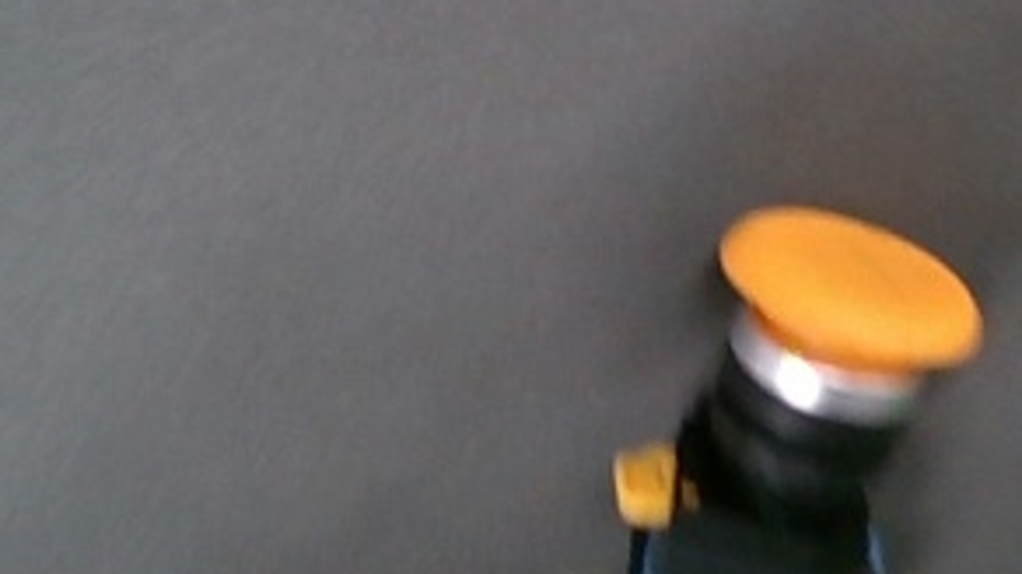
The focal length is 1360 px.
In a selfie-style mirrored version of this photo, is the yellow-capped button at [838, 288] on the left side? yes
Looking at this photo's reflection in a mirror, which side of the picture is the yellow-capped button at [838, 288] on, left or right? left
